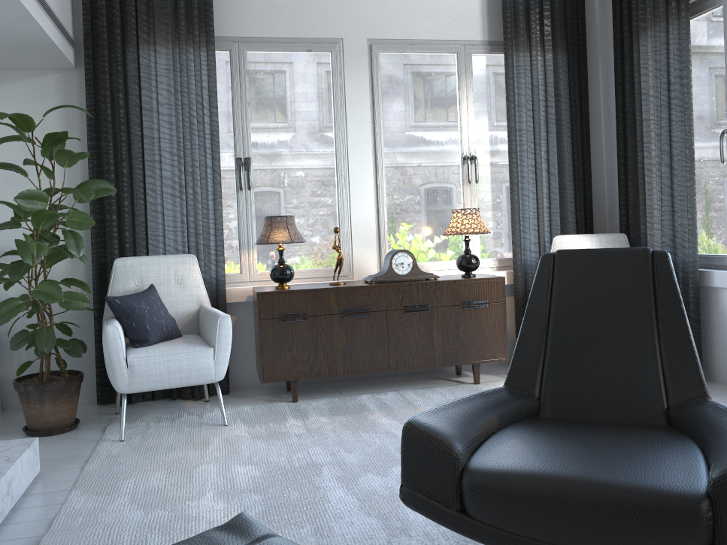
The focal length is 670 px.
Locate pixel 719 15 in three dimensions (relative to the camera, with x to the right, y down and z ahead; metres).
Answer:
(1.89, -1.37, 3.50)

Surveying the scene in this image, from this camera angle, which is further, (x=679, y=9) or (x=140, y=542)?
(x=679, y=9)

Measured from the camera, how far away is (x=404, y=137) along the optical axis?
4152 mm

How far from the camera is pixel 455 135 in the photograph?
13.9 ft

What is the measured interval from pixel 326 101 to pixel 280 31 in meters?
0.49

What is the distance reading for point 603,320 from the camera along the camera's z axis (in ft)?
6.44

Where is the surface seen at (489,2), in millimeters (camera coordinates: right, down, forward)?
(809, -1729, 4204)

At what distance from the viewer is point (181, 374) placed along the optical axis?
3129 millimetres

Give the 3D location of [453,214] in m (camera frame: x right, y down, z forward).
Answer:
(0.52, -0.33, 3.84)

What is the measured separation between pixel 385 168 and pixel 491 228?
0.80 meters

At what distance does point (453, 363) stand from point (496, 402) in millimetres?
1874

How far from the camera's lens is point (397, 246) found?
4.18m

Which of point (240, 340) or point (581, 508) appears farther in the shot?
point (240, 340)

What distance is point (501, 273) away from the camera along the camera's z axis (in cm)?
424

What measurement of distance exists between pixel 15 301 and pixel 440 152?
255 cm

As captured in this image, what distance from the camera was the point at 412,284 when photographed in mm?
3674

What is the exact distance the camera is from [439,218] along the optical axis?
4.23 m

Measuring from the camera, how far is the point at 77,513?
2249mm

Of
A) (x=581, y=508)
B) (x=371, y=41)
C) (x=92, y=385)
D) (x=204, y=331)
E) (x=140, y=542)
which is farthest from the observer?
(x=371, y=41)

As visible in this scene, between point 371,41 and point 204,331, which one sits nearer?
point 204,331

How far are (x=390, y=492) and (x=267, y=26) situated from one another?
2814 millimetres

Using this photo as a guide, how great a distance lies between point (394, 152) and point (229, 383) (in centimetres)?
173

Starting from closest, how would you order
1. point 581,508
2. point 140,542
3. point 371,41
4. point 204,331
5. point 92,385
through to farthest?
point 581,508
point 140,542
point 204,331
point 92,385
point 371,41
